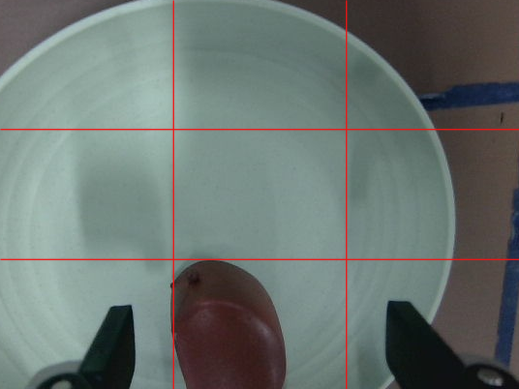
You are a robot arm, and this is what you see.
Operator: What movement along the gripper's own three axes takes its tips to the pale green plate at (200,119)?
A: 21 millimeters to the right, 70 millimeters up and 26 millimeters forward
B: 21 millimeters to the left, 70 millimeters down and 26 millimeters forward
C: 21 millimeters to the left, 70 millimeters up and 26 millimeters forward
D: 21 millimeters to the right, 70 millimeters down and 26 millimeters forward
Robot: C
